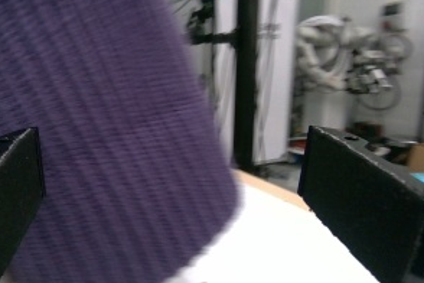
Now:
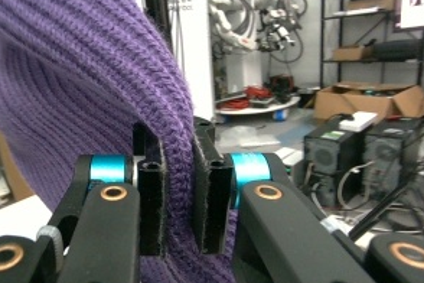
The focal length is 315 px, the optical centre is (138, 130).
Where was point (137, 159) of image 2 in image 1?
moved
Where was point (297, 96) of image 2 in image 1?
[387, 147]
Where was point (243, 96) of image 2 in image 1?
hidden
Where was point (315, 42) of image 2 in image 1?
[415, 91]
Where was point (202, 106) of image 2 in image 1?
[274, 141]
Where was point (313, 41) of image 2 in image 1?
[414, 89]
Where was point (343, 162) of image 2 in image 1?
out of view
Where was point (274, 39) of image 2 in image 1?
[365, 82]
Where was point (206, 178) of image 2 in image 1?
on the gripper
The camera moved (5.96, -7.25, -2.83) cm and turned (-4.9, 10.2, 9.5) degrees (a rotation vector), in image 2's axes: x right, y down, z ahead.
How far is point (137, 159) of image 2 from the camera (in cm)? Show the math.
Same point in image 1: it moved, so can't triangulate
Estimated depth ≈ 8.9 cm
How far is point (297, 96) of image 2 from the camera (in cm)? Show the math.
Same point in image 1: (387, 147)
Lens distortion: small
With the camera's turn undone = (387, 147) rotated by (4.9, -10.2, -9.5) degrees = (305, 87)
Shift in y = 87 - 96 = -9 px, too small to triangulate
Estimated depth ≈ 298.2 cm
